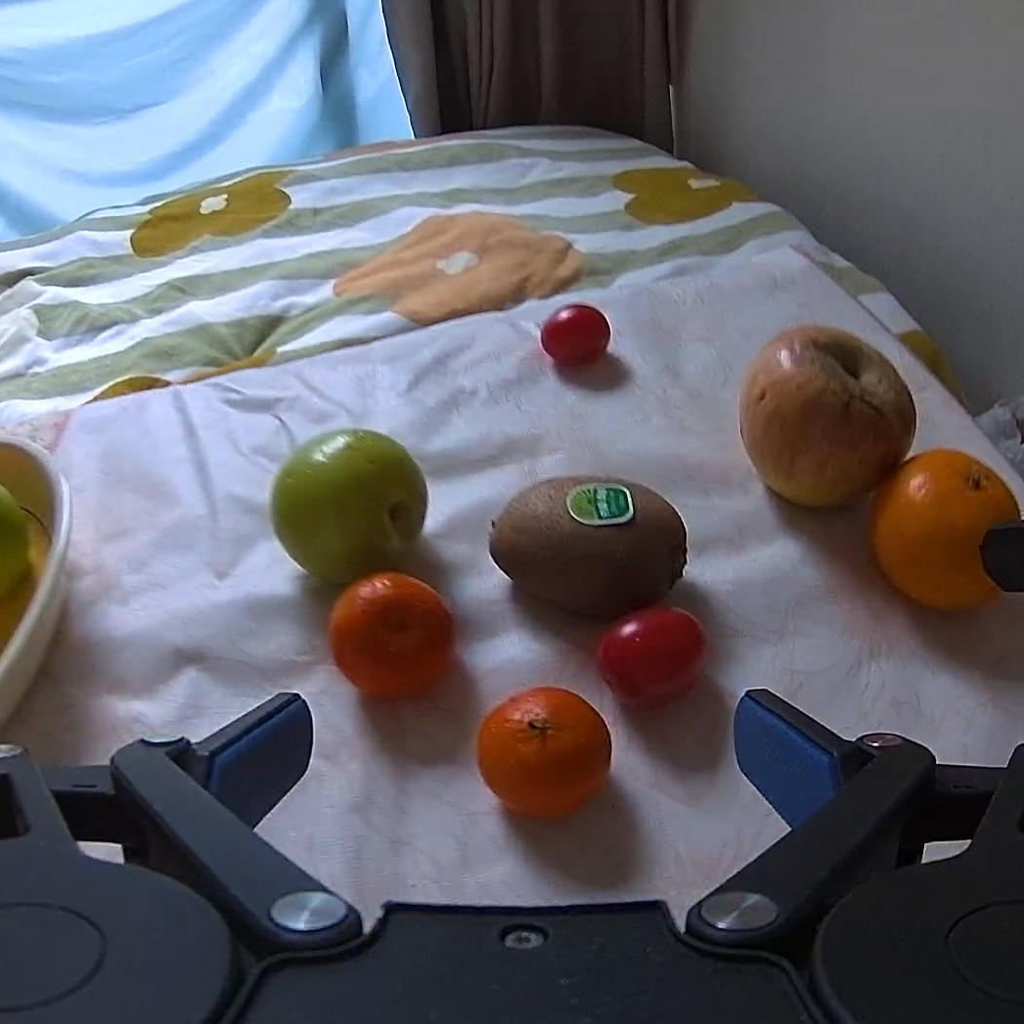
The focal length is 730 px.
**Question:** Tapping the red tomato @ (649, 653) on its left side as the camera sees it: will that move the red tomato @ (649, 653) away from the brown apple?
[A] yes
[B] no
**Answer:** [B]

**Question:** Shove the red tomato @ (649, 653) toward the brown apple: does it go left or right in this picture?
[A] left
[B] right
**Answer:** [B]

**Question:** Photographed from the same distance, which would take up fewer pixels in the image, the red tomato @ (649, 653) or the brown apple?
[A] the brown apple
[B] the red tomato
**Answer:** [B]

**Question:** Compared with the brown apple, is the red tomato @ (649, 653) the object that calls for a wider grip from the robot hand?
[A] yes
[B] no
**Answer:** [B]

